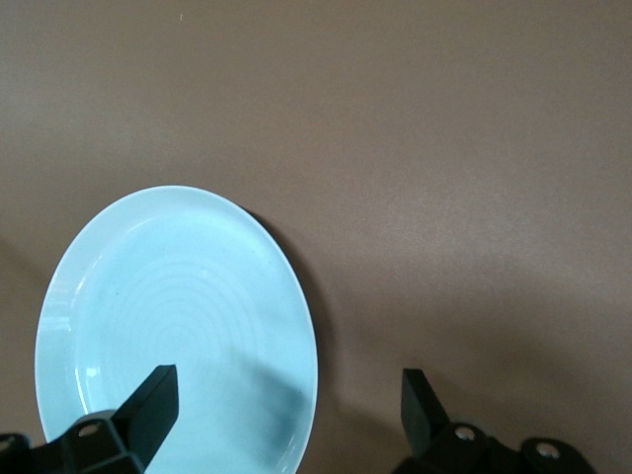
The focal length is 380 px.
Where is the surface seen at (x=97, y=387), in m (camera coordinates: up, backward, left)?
(-0.090, -0.229, 0.134)

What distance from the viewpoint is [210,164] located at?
0.722 ft

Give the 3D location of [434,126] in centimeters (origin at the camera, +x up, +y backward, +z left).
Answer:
(5.1, -17.5, -5.4)

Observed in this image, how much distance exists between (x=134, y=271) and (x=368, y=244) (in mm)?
142

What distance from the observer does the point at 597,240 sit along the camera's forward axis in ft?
0.485

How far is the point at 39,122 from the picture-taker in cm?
28.1

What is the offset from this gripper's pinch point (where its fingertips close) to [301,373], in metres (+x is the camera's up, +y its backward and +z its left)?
(-0.003, -0.014, -0.003)

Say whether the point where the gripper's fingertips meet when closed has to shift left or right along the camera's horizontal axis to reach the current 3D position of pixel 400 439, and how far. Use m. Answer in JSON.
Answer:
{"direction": "right", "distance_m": 0.047}

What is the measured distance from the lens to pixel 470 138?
0.554 ft

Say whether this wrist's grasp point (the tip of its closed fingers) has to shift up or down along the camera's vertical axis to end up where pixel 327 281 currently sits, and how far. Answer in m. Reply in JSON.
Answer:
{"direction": "up", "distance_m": 0.039}

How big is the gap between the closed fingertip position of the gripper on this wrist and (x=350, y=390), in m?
0.031

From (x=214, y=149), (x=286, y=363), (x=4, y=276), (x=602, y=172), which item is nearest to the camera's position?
(x=602, y=172)

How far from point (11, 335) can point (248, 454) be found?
0.204 meters

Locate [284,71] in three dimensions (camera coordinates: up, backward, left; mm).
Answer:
(91, -208, 18)

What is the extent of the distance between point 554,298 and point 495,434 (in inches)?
2.36

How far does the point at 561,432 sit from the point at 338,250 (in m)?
0.116

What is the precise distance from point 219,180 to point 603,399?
0.202 metres

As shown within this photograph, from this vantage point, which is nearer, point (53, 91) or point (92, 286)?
point (92, 286)

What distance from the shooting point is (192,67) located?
0.233m

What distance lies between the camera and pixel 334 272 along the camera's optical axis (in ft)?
0.610

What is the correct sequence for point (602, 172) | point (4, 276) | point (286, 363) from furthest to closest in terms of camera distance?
point (4, 276) > point (286, 363) > point (602, 172)

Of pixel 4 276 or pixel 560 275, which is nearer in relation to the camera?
pixel 560 275

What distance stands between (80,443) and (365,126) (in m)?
0.164

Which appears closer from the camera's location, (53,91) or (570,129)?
(570,129)

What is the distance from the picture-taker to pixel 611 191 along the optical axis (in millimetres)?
148

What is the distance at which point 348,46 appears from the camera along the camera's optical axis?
19.6 cm

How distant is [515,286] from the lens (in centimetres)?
15.6
